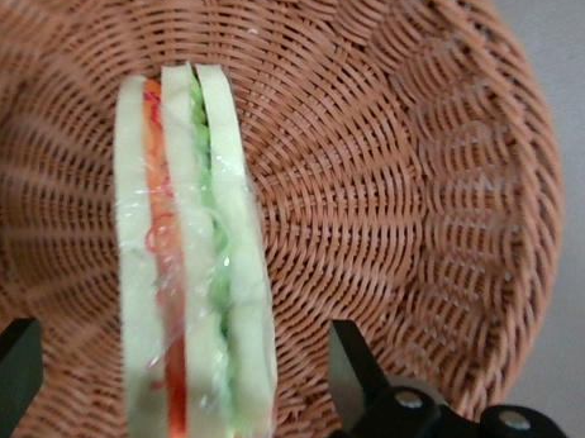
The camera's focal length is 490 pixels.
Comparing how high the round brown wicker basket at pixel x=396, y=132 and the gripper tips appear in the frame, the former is higher.
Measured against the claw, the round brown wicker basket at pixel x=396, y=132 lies right.
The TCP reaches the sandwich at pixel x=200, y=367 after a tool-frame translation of 0.5 cm right, 0.7 cm down and 1.3 cm back.
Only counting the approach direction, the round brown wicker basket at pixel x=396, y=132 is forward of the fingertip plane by 7.6 cm.
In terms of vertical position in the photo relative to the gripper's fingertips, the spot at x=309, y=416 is further down.
